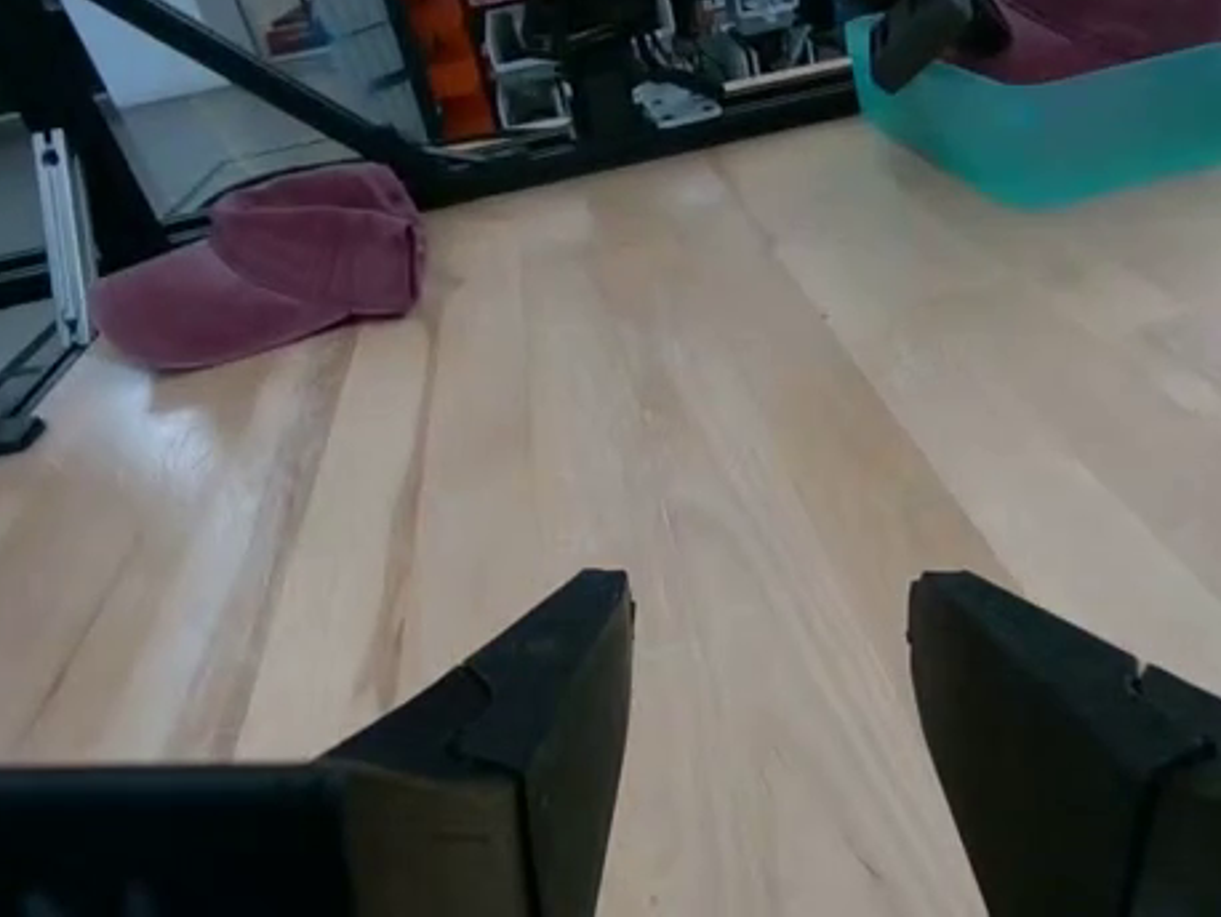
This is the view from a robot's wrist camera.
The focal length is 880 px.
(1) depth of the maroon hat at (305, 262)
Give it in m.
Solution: 0.490 meters
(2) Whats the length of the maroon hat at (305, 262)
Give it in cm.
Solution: 18.8 centimeters
